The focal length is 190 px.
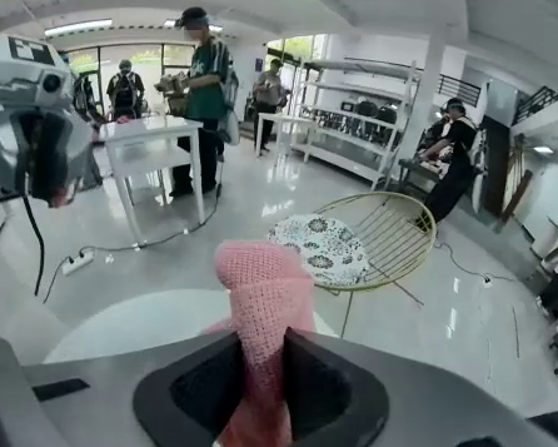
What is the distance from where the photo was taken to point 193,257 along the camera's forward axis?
119.5cm

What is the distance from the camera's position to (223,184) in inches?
83.92

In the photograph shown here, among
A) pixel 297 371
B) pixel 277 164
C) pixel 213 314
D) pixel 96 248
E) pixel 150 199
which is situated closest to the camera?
pixel 297 371

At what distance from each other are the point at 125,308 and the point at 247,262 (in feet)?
0.910

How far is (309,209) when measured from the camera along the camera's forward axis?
1.996 meters

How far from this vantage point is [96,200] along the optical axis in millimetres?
1477

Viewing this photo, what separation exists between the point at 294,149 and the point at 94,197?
11.431 ft

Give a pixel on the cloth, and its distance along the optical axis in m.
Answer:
(260,288), 0.095 m

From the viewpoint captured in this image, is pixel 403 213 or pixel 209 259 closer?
pixel 209 259

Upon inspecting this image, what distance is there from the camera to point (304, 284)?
0.108 m

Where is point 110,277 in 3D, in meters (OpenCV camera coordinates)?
(-1.059, 0.330, 0.907)

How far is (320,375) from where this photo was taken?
64 mm

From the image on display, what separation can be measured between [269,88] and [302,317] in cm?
355.5

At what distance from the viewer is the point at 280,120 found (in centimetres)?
282.5

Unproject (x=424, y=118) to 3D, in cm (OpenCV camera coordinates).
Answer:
(209.4, -151.4, 219.4)

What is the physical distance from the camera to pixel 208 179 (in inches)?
72.07

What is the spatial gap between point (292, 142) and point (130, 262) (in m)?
3.578

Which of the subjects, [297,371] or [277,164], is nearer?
[297,371]
